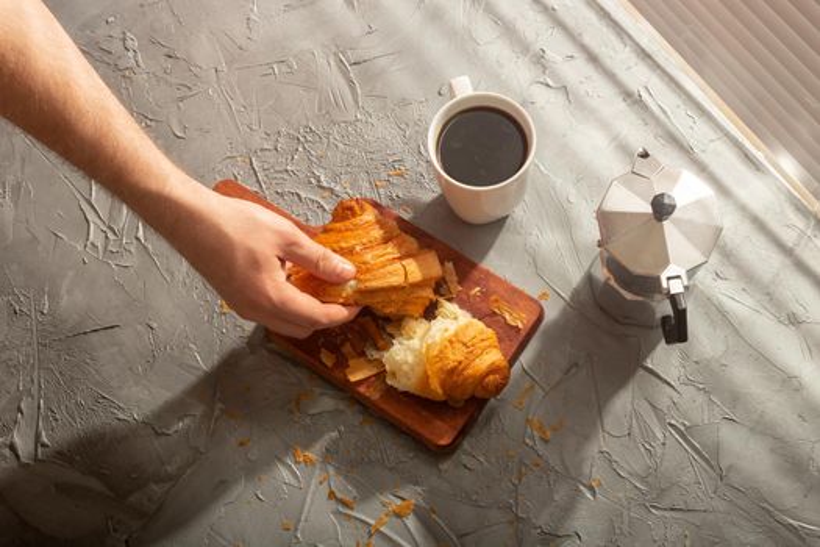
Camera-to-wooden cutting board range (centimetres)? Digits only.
73.0

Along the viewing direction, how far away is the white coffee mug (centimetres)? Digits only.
69.1

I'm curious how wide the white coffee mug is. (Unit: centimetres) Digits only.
7.3

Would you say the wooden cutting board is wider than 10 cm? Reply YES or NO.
YES.

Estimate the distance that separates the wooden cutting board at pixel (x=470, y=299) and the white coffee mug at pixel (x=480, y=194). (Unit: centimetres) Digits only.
8.4

